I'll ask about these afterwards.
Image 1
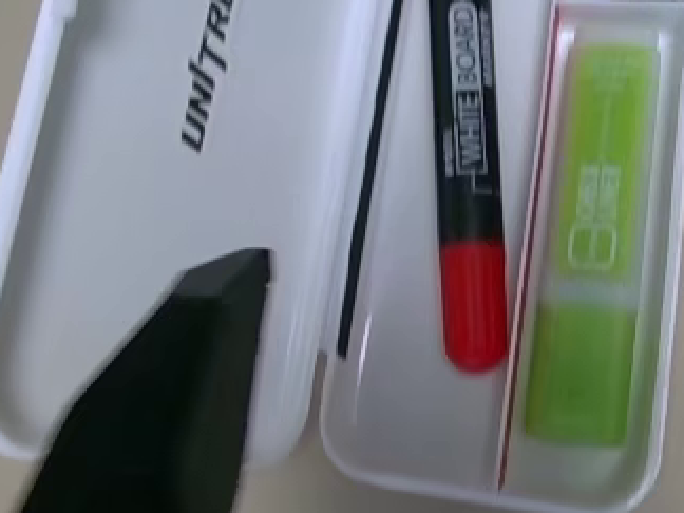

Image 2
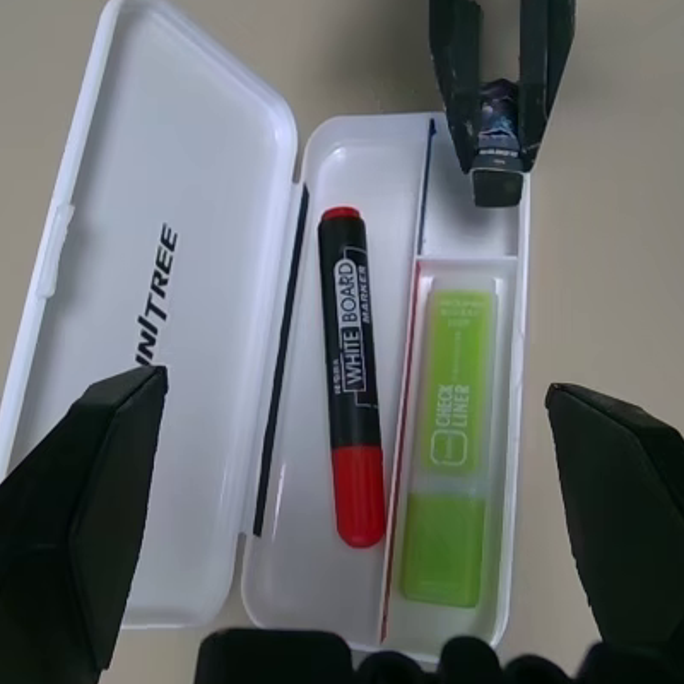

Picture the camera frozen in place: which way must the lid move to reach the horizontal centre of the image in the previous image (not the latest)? Right.
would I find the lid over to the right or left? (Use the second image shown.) Left.
